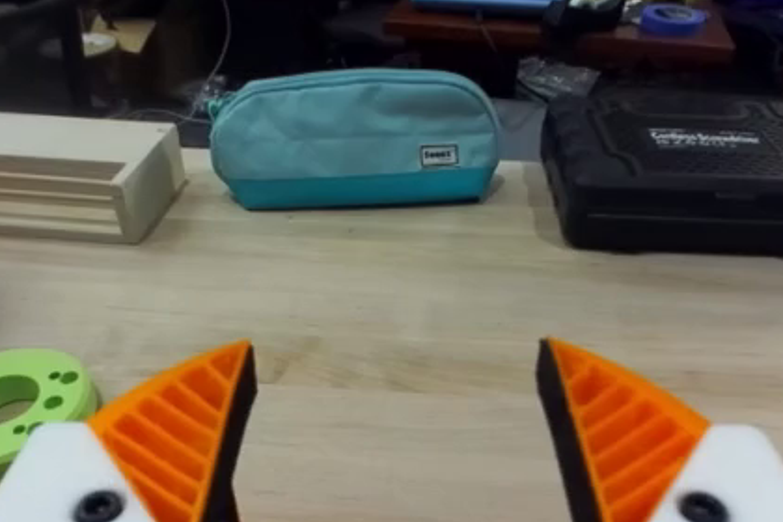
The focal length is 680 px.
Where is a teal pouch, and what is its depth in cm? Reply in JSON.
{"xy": [349, 133], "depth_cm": 54.7}
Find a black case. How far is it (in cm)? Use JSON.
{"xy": [714, 163], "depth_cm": 50.6}
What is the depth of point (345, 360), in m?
0.42
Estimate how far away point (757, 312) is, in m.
0.47
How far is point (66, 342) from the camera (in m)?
0.43
